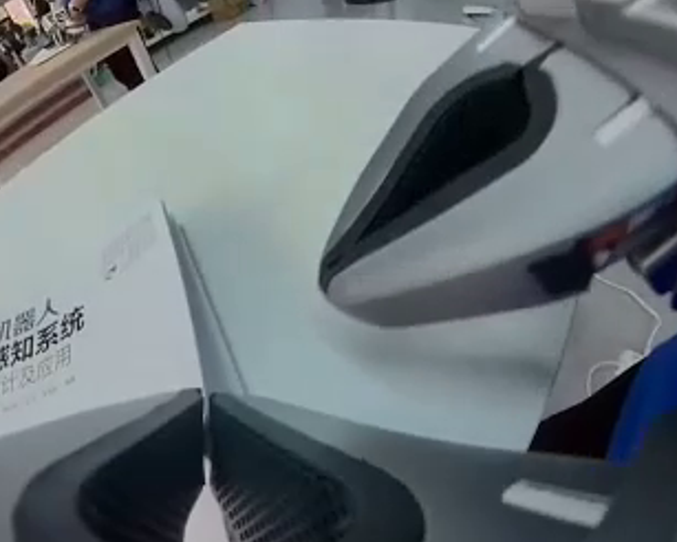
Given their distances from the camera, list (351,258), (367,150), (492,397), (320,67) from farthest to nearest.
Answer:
1. (320,67)
2. (367,150)
3. (492,397)
4. (351,258)

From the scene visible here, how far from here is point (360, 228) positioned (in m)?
0.117

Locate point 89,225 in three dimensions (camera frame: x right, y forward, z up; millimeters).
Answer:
(-216, 234, 37)

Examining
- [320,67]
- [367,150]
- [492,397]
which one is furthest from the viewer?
[320,67]

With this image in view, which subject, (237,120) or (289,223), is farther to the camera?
(237,120)

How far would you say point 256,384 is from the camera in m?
0.163

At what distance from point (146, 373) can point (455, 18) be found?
3475 mm

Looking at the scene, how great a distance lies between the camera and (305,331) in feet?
0.598

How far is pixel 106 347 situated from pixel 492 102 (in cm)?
22.0

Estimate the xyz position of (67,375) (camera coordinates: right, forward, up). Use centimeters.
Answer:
(-15.4, 15.1, -7.0)

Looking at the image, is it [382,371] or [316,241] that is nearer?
[382,371]

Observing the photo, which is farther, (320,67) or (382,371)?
(320,67)

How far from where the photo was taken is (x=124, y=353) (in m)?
0.162

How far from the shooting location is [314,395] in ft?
0.534

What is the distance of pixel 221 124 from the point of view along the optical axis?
319 millimetres

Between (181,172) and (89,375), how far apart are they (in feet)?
0.651

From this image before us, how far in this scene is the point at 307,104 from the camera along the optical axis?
0.326 m

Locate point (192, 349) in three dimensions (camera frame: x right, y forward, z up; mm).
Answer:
(-76, 168, -45)

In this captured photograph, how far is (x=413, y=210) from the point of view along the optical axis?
10.6 centimetres

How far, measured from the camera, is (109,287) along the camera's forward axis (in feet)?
0.617

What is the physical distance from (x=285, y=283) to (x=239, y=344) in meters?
0.047

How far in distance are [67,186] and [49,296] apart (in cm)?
17.9
